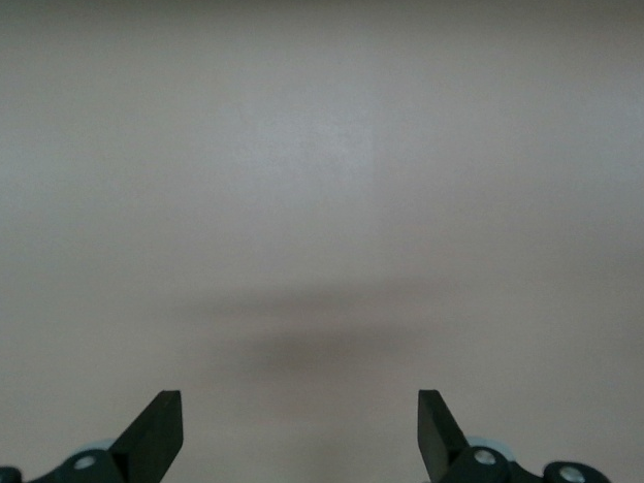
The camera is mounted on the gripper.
<question>Distance between point (x=137, y=55) and point (x=221, y=127) please
[mm]</question>
<answer>158 millimetres</answer>
<question>Does point (x=221, y=127) sit beyond the 300 millimetres mark from the camera?</question>
<answer>yes</answer>
<question>From where this photo was taken, how far away is point (x=397, y=293) (mm)?</question>
<answer>621 millimetres</answer>
<question>Measure the straight-line distance from point (x=356, y=182) to point (x=454, y=386). [mm]</question>
<answer>362 millimetres</answer>
<question>Tell me how far into the scene point (x=165, y=361) sits, measured from the camera. [mm]</question>
<answer>628 millimetres</answer>
<question>i need the depth for point (x=573, y=134)
[mm]</question>
<answer>601 millimetres</answer>
<question>What's the depth to point (x=356, y=182) (mm)?</question>
<answer>606 millimetres</answer>
